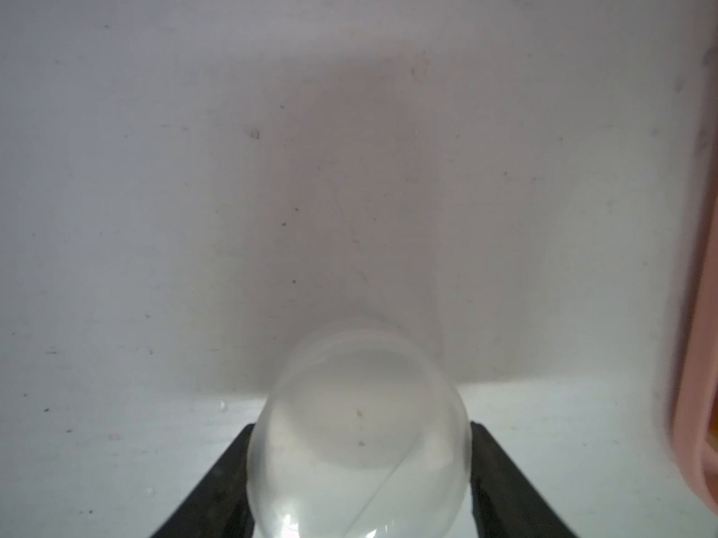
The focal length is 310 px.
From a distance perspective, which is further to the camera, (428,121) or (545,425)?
(545,425)

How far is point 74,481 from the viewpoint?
0.357 ft

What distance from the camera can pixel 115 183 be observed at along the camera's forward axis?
0.093m

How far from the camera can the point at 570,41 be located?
0.094m

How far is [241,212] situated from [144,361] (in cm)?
5.8

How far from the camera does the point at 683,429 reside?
0.113 meters

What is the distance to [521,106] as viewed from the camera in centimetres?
9.7

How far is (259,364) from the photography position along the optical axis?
0.107m

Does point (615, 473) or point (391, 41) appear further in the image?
point (615, 473)

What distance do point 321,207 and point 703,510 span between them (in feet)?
0.637

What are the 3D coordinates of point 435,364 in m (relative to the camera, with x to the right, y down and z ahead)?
(0.027, 0.031, 0.108)

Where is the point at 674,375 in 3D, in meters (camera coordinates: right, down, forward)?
(0.120, 0.038, 0.116)

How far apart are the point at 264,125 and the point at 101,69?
0.156 ft

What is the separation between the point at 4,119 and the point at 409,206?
12.2cm

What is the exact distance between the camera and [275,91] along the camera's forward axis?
3.63 inches

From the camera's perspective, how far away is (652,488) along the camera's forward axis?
0.124m
